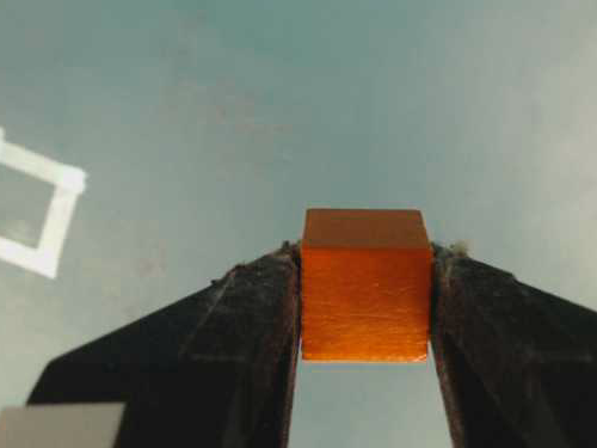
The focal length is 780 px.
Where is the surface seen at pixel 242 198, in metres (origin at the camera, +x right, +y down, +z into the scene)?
(-0.031, -0.014, 0.429)

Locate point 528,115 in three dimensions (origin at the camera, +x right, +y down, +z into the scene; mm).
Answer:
(120, -57, 400)

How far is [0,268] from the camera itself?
45.5 cm

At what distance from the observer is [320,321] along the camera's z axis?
143 millimetres

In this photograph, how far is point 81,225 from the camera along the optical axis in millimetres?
441

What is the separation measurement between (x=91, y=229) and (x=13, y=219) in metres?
0.044

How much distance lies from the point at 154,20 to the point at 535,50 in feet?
0.637

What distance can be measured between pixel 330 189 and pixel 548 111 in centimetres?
12.2

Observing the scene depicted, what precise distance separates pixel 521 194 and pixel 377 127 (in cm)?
8.6

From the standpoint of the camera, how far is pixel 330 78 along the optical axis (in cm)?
40.1

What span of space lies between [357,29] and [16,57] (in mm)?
179

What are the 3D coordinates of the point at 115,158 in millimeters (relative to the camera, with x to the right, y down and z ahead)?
(-100, -36, 425)

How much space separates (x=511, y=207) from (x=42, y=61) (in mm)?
261

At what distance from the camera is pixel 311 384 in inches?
18.24

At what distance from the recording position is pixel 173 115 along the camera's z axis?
0.414m

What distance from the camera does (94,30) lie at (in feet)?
1.316

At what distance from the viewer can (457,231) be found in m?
0.425

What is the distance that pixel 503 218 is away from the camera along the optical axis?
0.421 meters
